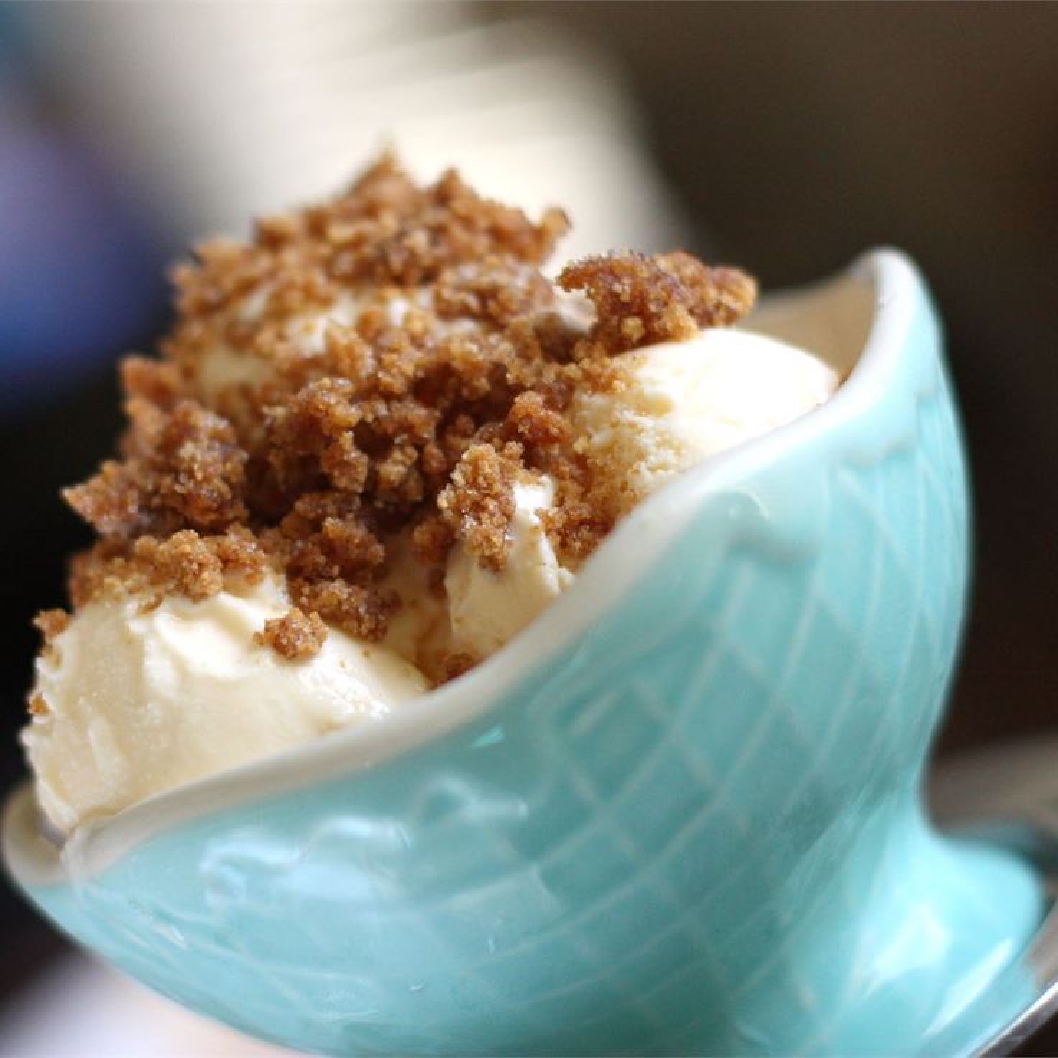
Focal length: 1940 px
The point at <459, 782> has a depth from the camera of 21.0 centimetres.
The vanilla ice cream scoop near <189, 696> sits 22.5 centimetres from the camera.
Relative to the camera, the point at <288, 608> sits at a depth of 23.5 centimetres.
